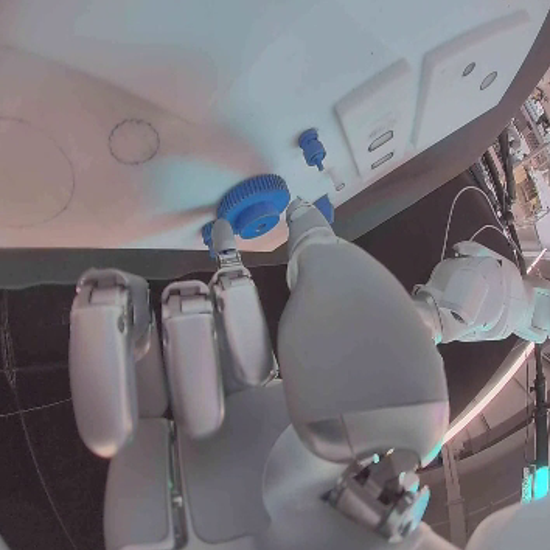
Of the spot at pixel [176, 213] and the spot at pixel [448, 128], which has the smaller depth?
spot at pixel [176, 213]

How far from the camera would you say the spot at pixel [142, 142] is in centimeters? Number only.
7.5

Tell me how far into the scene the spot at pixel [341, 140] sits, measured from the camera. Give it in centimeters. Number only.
13.8

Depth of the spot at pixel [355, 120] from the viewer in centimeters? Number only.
11.2

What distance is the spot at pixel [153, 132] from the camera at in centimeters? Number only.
7.5

